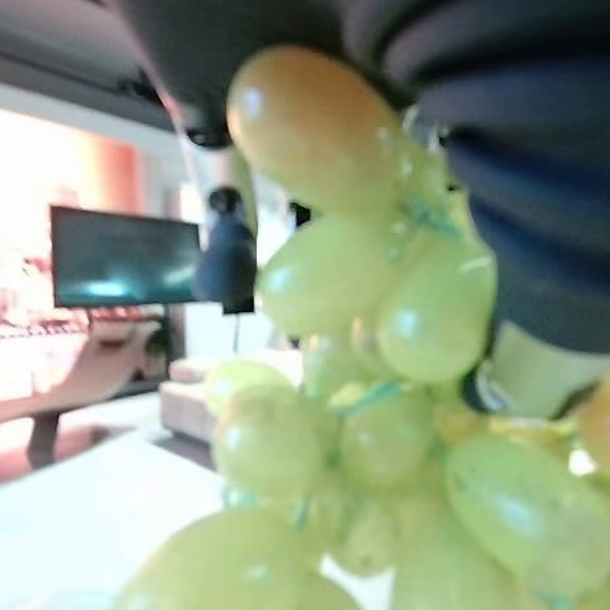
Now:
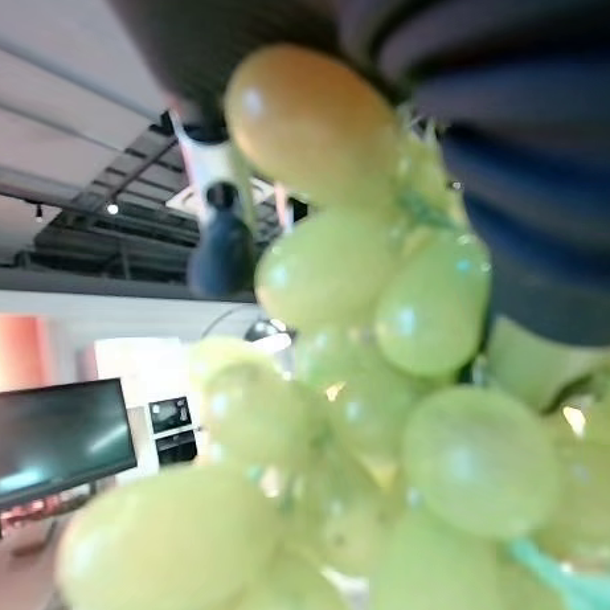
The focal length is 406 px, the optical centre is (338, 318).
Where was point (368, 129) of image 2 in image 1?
moved
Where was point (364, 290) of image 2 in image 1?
moved
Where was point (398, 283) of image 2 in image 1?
moved
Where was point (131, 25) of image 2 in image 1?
on the gripper
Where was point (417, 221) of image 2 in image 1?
moved
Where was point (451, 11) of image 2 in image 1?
on the gripper
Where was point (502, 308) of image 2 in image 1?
on the gripper
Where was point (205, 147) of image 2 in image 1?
on the gripper
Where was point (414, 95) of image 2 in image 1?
on the gripper
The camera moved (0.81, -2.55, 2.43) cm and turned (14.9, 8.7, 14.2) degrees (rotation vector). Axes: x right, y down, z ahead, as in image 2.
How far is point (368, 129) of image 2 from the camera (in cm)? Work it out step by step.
In image 1: it moved, so can't triangulate
Estimated depth ≈ 7.7 cm
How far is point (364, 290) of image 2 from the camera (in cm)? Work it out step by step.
In image 1: it moved, so can't triangulate
Estimated depth ≈ 8.6 cm
